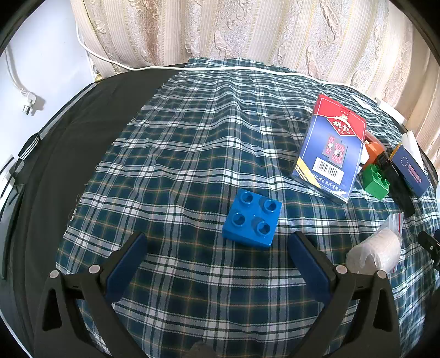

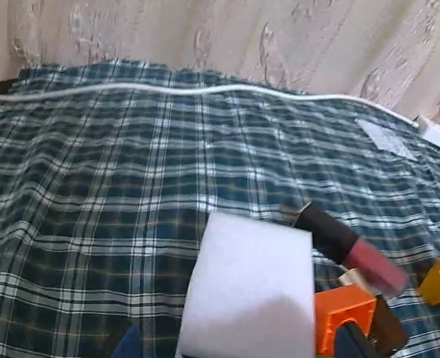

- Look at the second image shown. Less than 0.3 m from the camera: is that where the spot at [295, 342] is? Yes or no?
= Yes.
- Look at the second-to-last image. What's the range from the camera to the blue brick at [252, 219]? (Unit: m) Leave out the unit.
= 0.100
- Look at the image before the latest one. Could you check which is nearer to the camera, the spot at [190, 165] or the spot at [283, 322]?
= spot at [283, 322]
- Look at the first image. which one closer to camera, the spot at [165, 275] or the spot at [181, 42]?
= spot at [165, 275]
